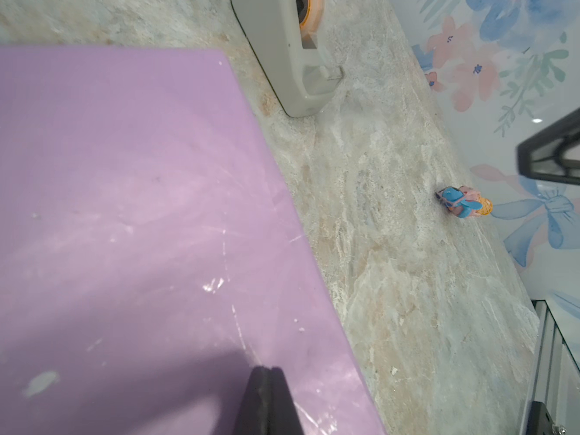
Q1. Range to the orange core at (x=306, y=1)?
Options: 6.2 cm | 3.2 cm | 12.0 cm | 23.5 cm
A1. 23.5 cm

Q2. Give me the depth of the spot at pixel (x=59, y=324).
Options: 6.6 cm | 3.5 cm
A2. 6.6 cm

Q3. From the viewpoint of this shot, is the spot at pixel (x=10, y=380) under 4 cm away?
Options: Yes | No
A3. No

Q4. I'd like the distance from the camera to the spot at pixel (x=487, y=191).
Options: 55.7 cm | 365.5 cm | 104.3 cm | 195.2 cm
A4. 55.7 cm

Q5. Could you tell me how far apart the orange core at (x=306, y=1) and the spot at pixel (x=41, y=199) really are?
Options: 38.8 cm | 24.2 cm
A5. 24.2 cm

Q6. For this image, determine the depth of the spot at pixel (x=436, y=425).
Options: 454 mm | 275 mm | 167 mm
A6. 275 mm

